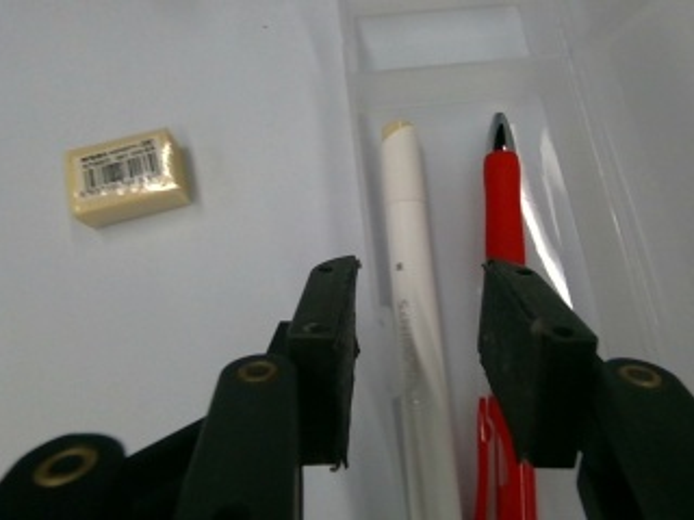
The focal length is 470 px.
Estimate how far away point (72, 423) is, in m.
0.135
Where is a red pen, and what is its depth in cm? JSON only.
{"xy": [504, 206], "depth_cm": 14.3}
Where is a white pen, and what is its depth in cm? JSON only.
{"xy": [406, 196], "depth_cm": 14.2}
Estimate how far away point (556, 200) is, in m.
0.155
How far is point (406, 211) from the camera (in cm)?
14.0
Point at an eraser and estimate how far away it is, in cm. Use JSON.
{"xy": [122, 176], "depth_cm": 14.3}
